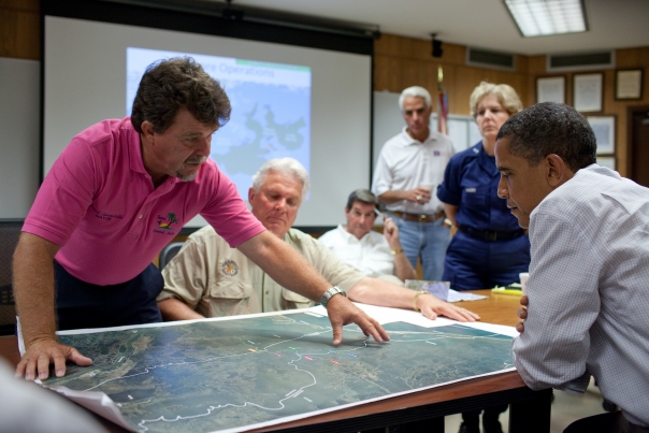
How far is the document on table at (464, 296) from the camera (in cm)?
241.2
